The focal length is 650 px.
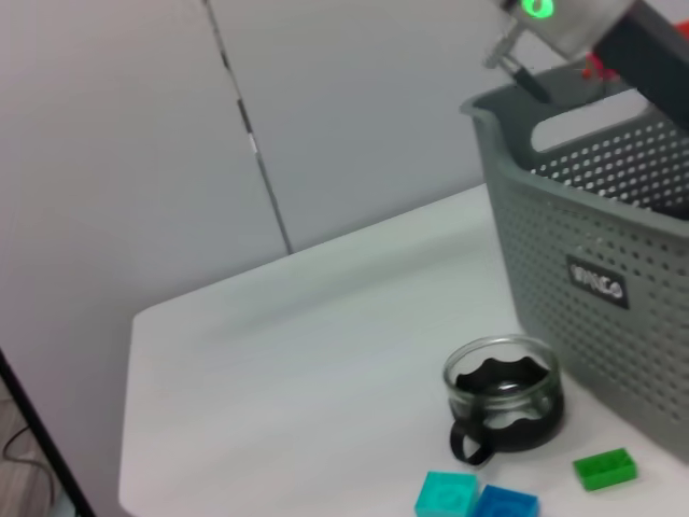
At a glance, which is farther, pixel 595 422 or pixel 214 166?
pixel 214 166

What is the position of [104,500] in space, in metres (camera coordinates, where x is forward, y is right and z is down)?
(0.980, -0.366, 0.355)

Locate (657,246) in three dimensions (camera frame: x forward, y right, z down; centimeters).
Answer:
(32.4, 15.1, -0.8)

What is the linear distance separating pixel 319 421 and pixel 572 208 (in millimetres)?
264

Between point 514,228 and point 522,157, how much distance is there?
0.299 feet

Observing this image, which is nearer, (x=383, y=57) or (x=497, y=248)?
(x=497, y=248)

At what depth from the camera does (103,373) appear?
2.993 ft

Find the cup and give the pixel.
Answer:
(505, 391)

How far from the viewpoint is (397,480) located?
17.24 inches

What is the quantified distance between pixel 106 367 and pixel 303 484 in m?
0.542

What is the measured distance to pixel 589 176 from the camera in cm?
57.3

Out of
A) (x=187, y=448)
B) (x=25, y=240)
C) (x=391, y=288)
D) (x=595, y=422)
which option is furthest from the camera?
(x=25, y=240)

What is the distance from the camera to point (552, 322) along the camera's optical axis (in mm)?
476

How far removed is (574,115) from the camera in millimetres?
840

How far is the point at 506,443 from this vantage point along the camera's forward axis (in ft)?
1.383

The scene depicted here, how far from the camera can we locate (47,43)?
77.4 centimetres

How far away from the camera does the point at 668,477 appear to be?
377 mm

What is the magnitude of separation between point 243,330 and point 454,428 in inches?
13.39
